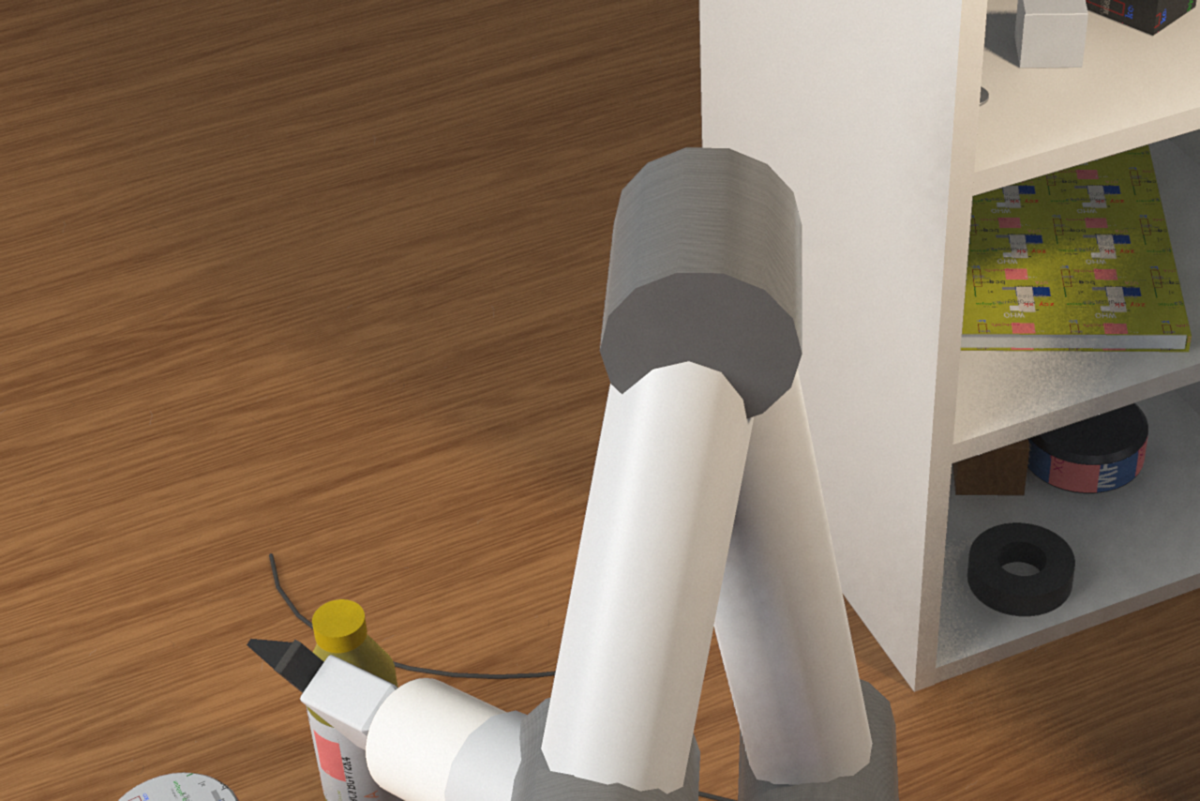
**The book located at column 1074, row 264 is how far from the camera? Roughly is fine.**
1.4 metres.

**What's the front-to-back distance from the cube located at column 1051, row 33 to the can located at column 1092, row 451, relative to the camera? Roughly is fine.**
0.3 metres.

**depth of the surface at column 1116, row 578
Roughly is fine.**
1.4 metres.

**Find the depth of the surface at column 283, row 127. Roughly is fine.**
1.9 metres.

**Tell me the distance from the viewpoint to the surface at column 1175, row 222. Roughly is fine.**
1.4 metres.

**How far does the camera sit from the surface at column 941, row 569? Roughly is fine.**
1.3 metres.

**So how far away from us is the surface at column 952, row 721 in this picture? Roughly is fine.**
1.4 metres.

